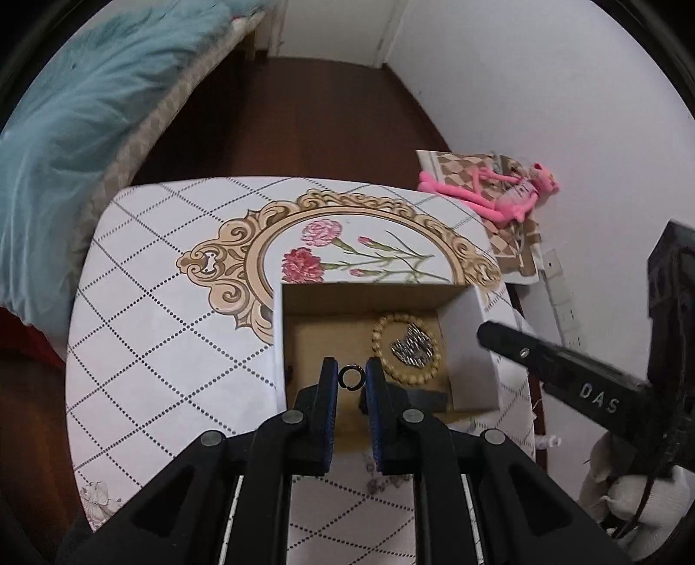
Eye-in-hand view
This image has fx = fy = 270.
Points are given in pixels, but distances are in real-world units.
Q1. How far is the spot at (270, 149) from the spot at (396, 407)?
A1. approx. 44 inches

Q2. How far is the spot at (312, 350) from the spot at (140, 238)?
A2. approx. 9 inches

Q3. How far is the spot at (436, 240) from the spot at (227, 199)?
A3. approx. 11 inches

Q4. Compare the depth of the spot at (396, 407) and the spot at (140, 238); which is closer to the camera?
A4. the spot at (396, 407)

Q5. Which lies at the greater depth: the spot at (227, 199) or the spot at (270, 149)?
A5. the spot at (270, 149)

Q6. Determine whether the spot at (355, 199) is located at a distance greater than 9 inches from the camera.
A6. yep

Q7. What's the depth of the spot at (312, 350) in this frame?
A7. approx. 10 inches

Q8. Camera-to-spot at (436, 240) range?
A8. approx. 13 inches

